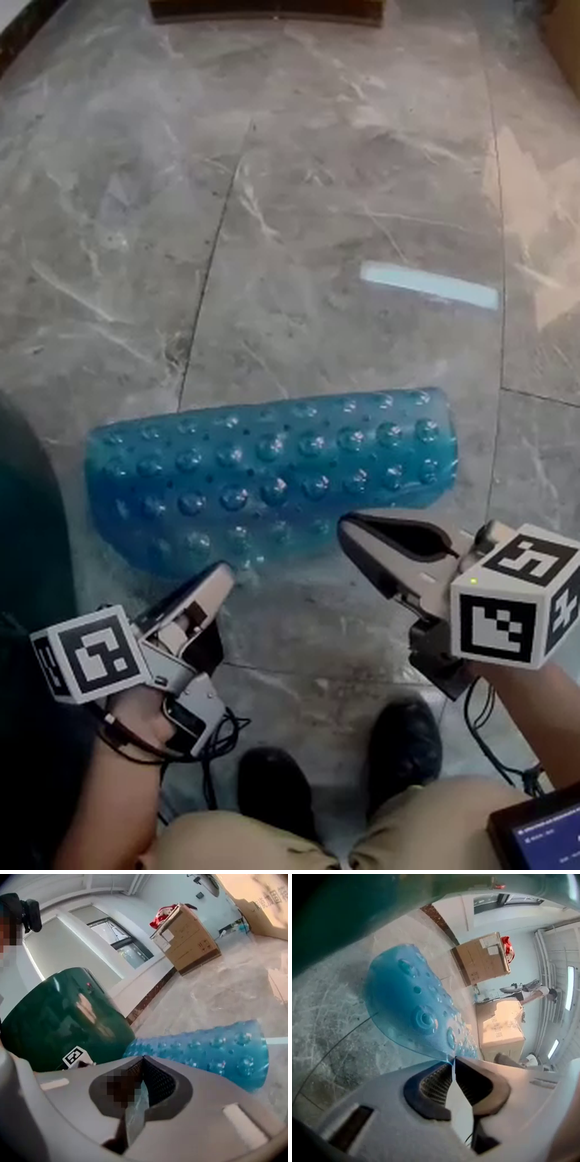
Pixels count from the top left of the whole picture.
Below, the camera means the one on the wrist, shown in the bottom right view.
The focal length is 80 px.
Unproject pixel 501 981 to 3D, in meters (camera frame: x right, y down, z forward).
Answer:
(1.984, -1.143, 2.019)

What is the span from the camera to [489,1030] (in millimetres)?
792

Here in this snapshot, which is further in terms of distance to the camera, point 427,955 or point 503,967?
point 503,967

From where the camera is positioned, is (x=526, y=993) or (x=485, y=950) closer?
(x=485, y=950)

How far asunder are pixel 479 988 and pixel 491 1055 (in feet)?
7.42

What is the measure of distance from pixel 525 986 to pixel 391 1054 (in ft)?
5.86

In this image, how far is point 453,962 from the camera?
69.5cm

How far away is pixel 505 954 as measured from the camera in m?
0.55

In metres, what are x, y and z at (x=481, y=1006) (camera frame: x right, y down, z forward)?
(0.673, -0.175, 1.148)

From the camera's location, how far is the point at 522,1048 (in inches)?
22.40

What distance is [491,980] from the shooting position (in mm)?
2123

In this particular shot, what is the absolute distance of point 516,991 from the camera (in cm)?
97.0

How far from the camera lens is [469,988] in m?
1.11

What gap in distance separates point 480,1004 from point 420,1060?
4.368ft

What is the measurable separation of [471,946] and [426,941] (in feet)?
1.92

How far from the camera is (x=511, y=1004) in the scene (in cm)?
86.1

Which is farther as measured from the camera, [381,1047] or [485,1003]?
[485,1003]
